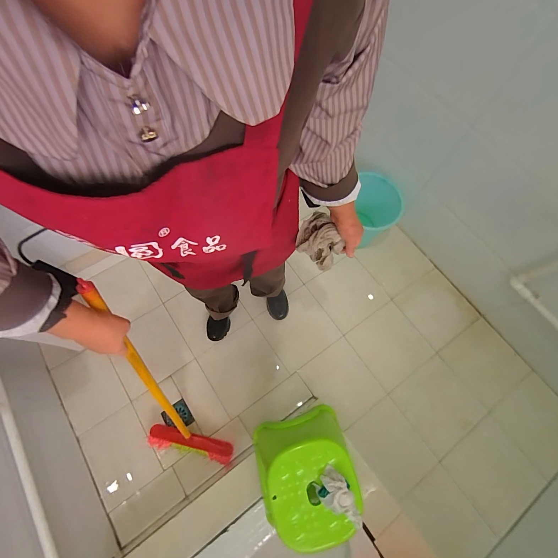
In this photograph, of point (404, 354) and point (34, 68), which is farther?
point (404, 354)

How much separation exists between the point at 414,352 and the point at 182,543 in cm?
113.3

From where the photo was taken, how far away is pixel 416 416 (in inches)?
46.21

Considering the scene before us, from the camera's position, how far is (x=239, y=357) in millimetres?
1249

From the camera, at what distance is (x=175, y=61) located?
0.460 ft

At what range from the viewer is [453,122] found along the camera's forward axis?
41.38 inches

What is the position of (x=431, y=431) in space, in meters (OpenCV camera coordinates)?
(0.649, 0.652, 1.170)

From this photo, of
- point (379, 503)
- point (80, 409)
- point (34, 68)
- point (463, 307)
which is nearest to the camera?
point (34, 68)

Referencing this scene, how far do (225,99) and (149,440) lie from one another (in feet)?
4.18

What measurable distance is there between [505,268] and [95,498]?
1807mm

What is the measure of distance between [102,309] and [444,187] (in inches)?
51.51

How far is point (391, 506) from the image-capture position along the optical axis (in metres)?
0.92

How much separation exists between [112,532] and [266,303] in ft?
3.31

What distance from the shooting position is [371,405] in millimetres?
1182

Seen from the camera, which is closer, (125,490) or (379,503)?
(379,503)

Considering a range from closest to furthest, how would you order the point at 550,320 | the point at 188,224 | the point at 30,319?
the point at 188,224 < the point at 30,319 < the point at 550,320

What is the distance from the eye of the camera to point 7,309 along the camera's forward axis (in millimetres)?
324

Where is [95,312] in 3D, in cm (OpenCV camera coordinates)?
(-28.3, 5.2, 42.3)

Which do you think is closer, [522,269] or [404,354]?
[522,269]

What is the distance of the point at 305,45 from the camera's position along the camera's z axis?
0.17 m

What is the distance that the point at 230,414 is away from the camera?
115.3 centimetres

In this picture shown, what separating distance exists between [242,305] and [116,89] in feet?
3.88

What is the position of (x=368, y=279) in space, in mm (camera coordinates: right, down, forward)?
(448, 4, 1367)
